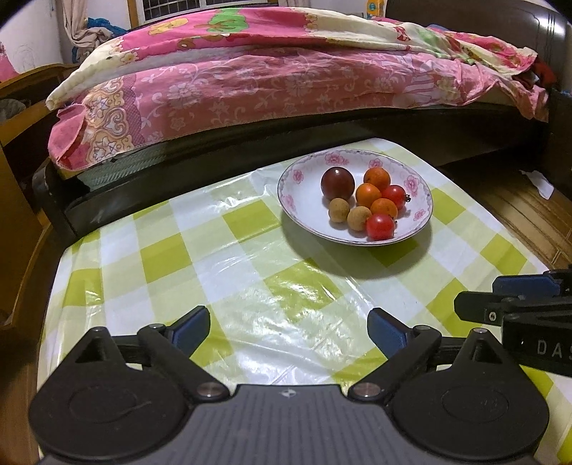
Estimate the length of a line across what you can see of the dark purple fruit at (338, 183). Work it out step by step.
True size ≈ 4.0 cm
Edges: (320, 183), (354, 183)
Size in the image = 354 − 320 = 34 px
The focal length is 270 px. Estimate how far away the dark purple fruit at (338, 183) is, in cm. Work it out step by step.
Distance = focal length × true size / size in the image = 270 × 4.0 / 34 = 31.8 cm
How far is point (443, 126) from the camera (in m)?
0.48
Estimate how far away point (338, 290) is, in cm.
24.3
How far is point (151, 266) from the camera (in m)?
0.27
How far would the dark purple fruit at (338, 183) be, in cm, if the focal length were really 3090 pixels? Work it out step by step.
Distance = focal length × true size / size in the image = 3090 × 4.0 / 34 = 363.5 cm
